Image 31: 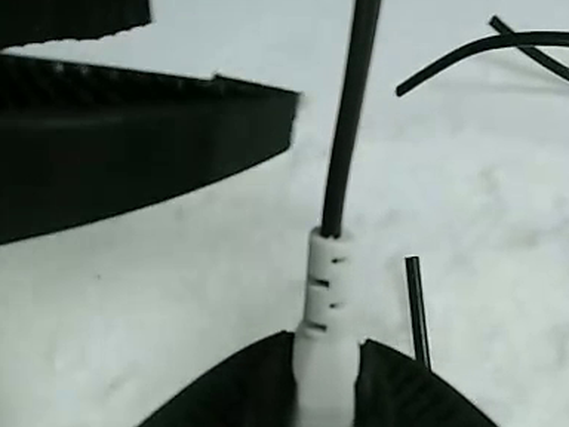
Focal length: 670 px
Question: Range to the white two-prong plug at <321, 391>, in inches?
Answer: I'd say 4.9 inches.

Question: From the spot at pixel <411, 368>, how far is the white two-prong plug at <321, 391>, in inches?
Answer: It comes to 0.7 inches.

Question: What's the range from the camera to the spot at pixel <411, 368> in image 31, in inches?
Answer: I'd say 4.8 inches.

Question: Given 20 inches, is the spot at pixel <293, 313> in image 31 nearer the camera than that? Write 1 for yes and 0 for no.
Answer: 1

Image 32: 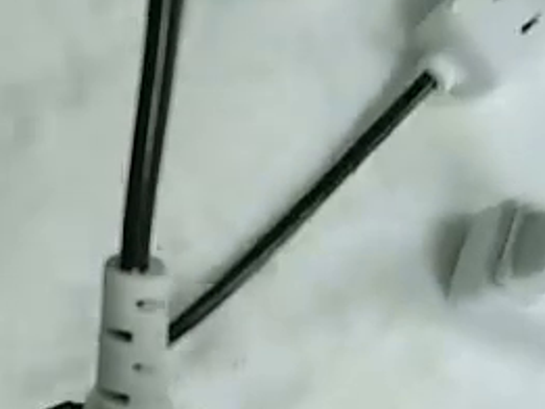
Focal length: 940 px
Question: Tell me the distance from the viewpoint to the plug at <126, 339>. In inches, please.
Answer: It's 4.8 inches away.

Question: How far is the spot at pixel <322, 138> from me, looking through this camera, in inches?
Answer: 10.5 inches or so.

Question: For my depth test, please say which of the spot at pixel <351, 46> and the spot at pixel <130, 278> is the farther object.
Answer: My answer is the spot at pixel <351, 46>.

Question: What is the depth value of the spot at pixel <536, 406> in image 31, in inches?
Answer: Maybe 8.6 inches.

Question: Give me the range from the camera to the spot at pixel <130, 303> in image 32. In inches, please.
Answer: The spot at pixel <130, 303> in image 32 sits about 4.7 inches away.

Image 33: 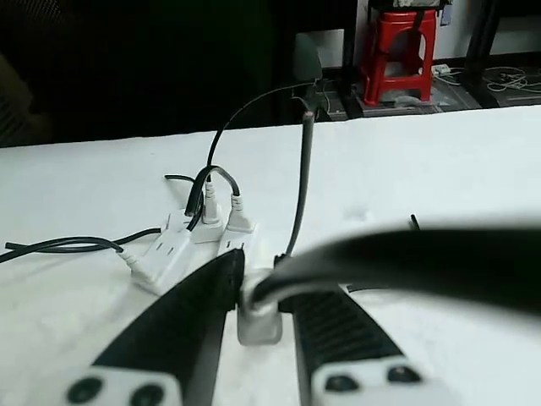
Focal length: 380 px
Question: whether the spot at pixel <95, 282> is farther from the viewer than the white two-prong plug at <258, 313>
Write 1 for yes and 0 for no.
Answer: 1

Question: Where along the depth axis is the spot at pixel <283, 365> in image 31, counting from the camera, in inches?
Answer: It's 5.0 inches away.

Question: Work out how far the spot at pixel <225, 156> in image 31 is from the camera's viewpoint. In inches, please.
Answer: Close to 4.2 inches.

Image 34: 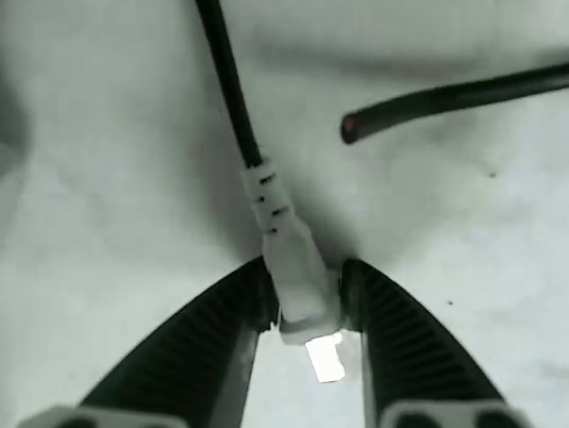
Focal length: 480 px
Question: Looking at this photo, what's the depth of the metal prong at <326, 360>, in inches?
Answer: That's 5.1 inches.

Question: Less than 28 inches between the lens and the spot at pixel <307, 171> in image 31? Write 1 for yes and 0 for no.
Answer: 1

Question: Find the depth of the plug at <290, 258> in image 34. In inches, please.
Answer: The depth is 4.6 inches.

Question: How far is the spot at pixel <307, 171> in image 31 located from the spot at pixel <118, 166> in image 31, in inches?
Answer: 8.4 inches

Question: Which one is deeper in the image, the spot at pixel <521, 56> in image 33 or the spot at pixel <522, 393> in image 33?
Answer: The spot at pixel <521, 56> in image 33, by depth.

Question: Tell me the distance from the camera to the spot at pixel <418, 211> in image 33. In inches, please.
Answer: It's about 14.0 inches away.

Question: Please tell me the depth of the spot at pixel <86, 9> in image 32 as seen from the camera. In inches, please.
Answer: I'd estimate 10.0 inches.

